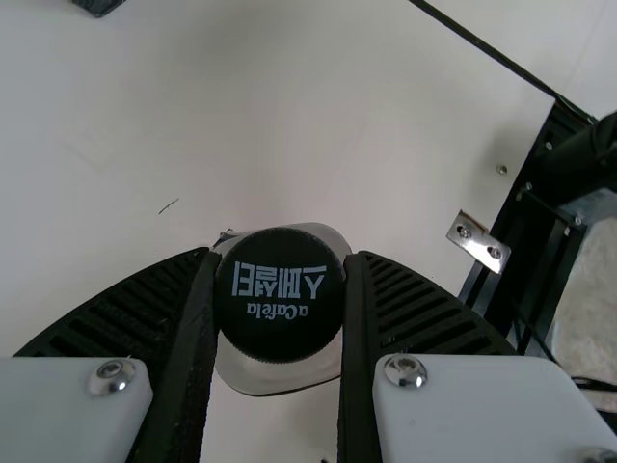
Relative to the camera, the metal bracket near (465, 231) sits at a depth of 0.405 m.
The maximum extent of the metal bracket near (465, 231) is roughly 0.071 m.
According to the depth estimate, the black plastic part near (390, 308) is 0.095 m from the camera.
